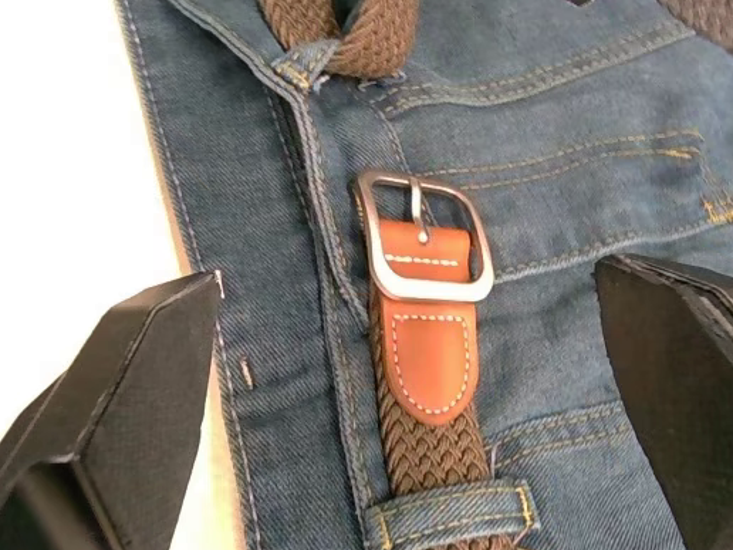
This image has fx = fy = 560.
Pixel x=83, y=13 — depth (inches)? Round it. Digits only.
8
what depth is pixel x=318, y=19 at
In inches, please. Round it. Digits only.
7
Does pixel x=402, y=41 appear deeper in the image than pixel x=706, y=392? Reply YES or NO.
YES.
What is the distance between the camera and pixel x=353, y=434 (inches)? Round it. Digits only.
6
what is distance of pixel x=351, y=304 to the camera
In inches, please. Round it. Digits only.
6
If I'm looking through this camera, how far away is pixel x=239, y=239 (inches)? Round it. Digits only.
6
